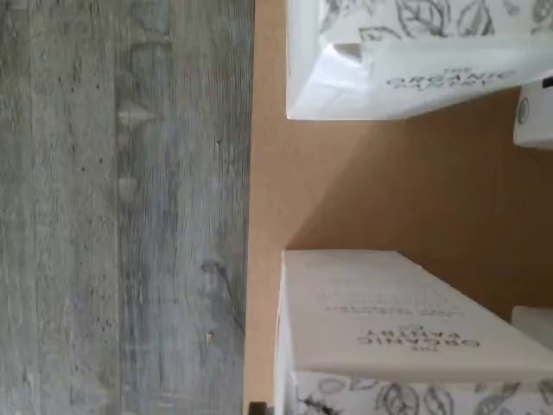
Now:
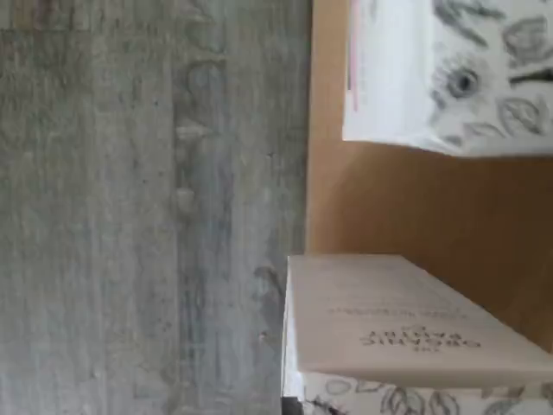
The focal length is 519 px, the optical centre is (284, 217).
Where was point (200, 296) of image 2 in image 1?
[143, 292]
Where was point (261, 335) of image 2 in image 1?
[208, 333]
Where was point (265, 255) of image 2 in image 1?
[213, 249]
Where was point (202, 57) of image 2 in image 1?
[146, 39]
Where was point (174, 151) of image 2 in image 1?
[116, 137]
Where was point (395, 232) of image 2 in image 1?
[342, 216]
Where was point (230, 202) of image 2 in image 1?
[175, 192]
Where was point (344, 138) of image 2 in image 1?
[288, 116]
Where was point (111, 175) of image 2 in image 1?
[48, 161]
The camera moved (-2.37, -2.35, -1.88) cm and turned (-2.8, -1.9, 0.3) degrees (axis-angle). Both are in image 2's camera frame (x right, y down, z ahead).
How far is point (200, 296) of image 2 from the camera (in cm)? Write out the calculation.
In image 1: (143, 292)
Lens distortion: small
Without the rotation = (143, 292) rotated by (2.8, 1.9, -0.3) degrees = (162, 266)
Parallax in x = 162 − 200 = -38 px
Pixels from centre = 162 − 284 = -122 px
Depth = (focal length × move right − pixels from centre × move ahead) / parallax = (519 × (-2.37) − (-122) × (-1.88)) / (-38) = (-1230.03 − 229.36) / (-38) = -1459.39 / (-38) = 38.4 cm
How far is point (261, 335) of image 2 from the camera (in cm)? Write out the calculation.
In image 1: (208, 333)
Lens distortion: small
Without the rotation = (208, 333) rotated by (2.8, 1.9, -0.3) degrees = (227, 307)
Parallax in x = 227 − 261 = -34 px
Pixels from centre = 227 − 284 = -57 px
Depth = (focal length × move right − pixels from centre × move ahead) / parallax = (519 × (-2.37) − (-57) × (-1.88)) / (-34) = (-1230.03 − 107.16) / (-34) = -1337.19 / (-34) = 39.3 cm
